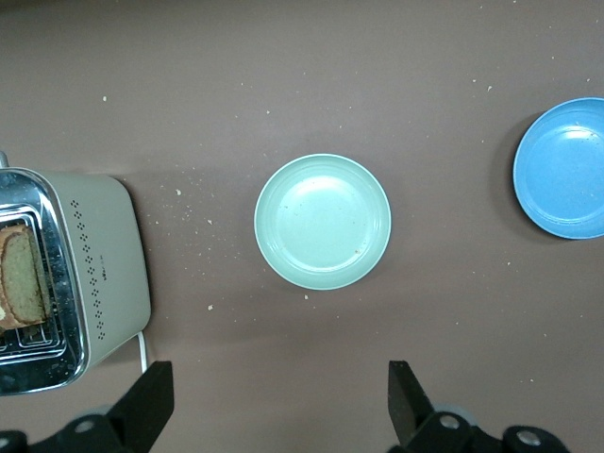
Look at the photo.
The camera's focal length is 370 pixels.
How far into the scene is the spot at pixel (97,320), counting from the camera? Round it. About 17 in
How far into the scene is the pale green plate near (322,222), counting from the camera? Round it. About 21 in
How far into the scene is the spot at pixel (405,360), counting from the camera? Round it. About 22 in
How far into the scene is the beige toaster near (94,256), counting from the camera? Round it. About 17 in
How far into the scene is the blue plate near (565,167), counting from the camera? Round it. About 21 in
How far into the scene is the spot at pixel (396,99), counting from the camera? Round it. About 21 in
